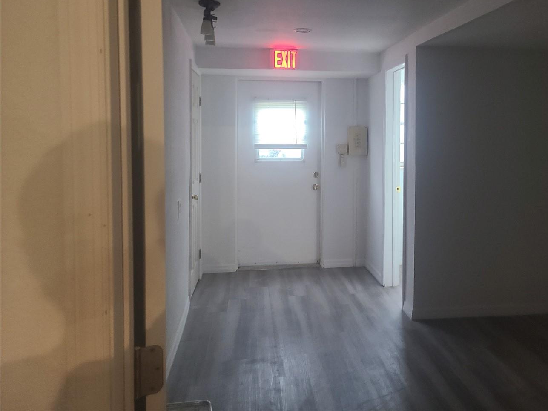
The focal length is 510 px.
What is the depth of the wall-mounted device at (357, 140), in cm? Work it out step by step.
Endpoints: (357, 125), (357, 155)
True size: about 33.5 cm
Size in pixels = 155 - 125 = 30 px
Distance from the camera = focal length * true size / size in pixels = 510 * 33.5 / 30 = 569.5 cm
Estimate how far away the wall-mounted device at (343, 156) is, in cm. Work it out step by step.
Endpoints: (342, 142), (342, 167)
True size: about 27.4 cm
Size in pixels = 167 - 142 = 25 px
Distance from the camera = focal length * true size / size in pixels = 510 * 27.4 / 25 = 559.0 cm
